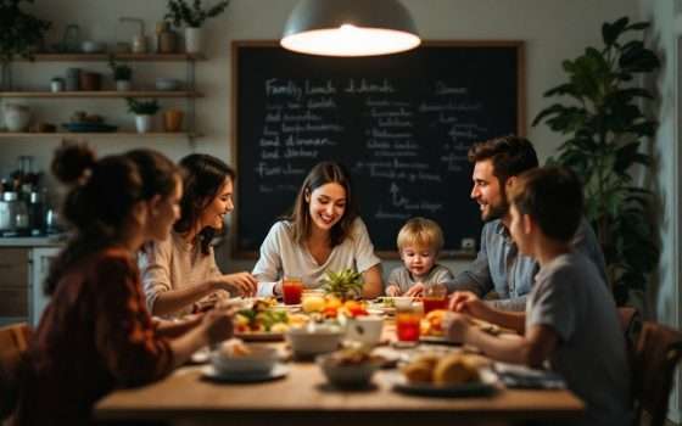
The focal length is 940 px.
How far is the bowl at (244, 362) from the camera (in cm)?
194.5
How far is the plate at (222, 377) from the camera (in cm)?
194.0
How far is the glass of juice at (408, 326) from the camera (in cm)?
249.0
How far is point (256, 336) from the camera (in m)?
2.494
